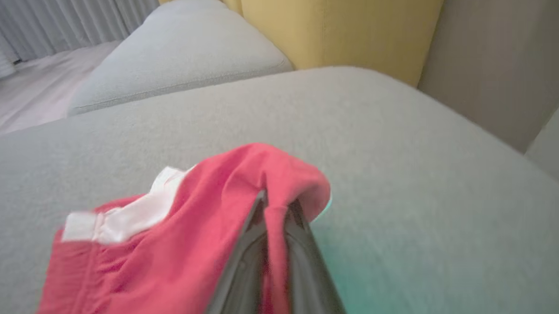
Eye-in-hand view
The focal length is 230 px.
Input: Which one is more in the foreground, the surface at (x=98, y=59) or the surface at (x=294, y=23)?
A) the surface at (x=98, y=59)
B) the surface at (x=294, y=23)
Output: B)
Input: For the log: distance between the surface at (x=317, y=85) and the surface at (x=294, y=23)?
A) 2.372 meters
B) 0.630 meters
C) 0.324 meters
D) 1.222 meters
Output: C)
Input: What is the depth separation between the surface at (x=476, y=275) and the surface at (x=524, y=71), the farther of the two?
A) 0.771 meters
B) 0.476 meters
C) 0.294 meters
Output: C)
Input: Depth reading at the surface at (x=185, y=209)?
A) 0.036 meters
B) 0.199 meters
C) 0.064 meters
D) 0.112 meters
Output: D)
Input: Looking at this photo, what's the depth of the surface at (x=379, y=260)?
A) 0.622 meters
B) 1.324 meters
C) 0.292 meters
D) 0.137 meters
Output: D)
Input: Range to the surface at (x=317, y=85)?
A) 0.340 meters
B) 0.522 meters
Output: A)
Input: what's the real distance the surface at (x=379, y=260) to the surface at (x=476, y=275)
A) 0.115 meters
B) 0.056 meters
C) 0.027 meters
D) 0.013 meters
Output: B)
